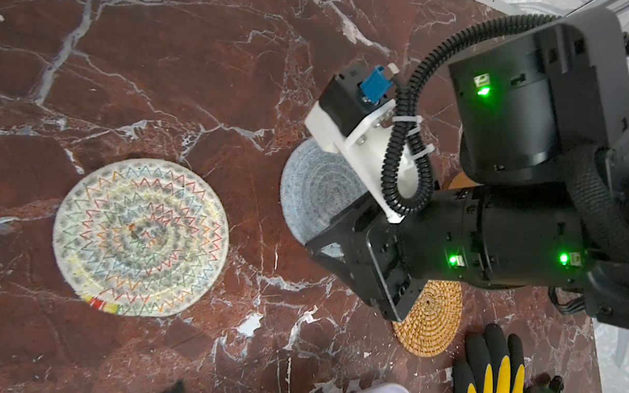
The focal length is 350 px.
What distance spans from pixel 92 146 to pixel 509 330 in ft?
1.577

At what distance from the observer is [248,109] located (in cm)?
31.7

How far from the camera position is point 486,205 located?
18.5cm

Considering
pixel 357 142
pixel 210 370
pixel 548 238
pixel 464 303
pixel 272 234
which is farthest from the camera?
pixel 464 303

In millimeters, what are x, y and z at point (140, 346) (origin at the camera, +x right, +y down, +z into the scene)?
(-119, 98, 255)

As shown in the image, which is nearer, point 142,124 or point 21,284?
point 21,284

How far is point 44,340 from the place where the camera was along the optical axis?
0.236 m

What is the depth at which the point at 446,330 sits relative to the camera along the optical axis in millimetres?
375

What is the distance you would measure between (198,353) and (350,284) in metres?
0.123

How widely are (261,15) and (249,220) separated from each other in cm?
17.8

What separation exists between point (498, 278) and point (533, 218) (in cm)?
3.9

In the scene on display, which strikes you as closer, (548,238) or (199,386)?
(548,238)

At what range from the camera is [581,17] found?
127mm

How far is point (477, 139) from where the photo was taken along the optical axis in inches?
6.47

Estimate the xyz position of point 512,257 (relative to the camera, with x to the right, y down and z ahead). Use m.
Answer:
(0.105, 0.030, 0.173)

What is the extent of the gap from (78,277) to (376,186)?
0.647 feet

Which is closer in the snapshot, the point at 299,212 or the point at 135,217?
the point at 135,217

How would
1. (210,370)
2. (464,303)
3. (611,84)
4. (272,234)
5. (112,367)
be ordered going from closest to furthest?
(611,84) → (112,367) → (210,370) → (272,234) → (464,303)

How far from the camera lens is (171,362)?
0.262 metres

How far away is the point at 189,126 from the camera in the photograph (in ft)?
0.962

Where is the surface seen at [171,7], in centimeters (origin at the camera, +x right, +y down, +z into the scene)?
(-11.2, -14.1, 30.2)

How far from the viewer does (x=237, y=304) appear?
0.943ft

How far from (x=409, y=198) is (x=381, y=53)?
0.241 meters
